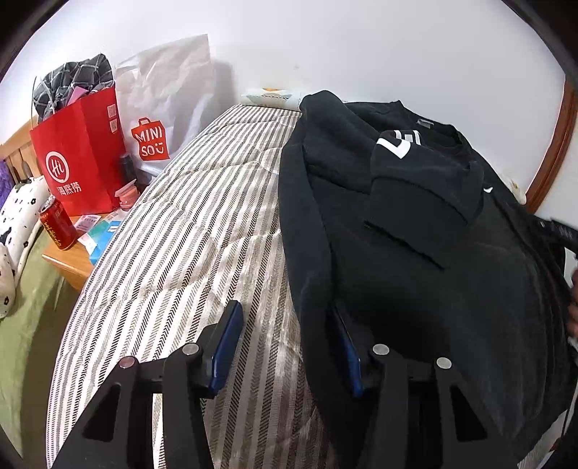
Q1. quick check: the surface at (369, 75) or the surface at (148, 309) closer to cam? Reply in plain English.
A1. Of the surface at (369, 75) and the surface at (148, 309), the one in front from the camera's view is the surface at (148, 309).

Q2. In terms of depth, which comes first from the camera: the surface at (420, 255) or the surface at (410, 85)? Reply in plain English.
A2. Of the surface at (420, 255) and the surface at (410, 85), nearest the camera position is the surface at (420, 255).

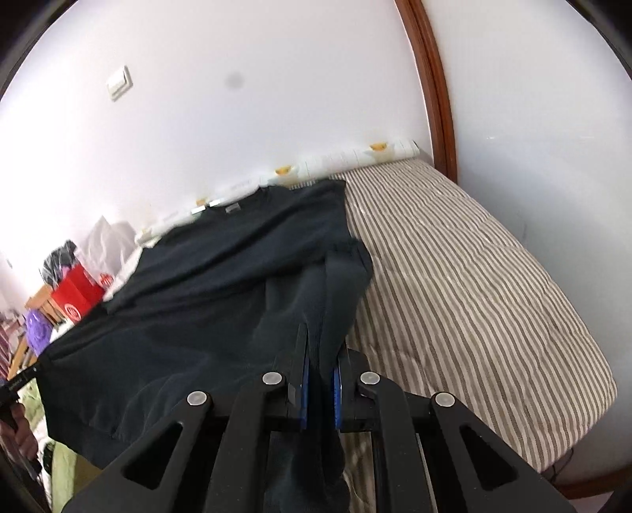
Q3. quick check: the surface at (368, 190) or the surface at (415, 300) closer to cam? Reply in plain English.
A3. Of the surface at (368, 190) and the surface at (415, 300), the one in front from the camera's view is the surface at (415, 300).

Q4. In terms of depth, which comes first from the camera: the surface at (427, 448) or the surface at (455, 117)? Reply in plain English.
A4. Of the surface at (427, 448) and the surface at (455, 117), nearest the camera position is the surface at (427, 448).

